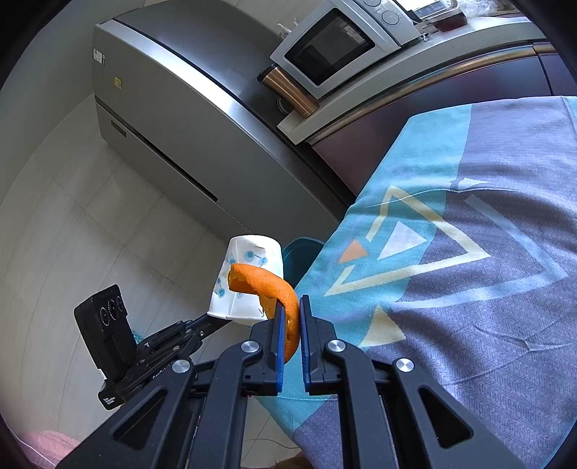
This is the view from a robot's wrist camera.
The distance from the camera to point <196, 141> comes out to 26.3 inches.
Seen from the camera, point <324, 115> lies at a depth of 19.9 inches.
Given point <337, 157> and point <370, 237>, the farther one from the lens is point <337, 157>.
A straight line from point <370, 237> to point <324, 115> would be 17.8 inches long.
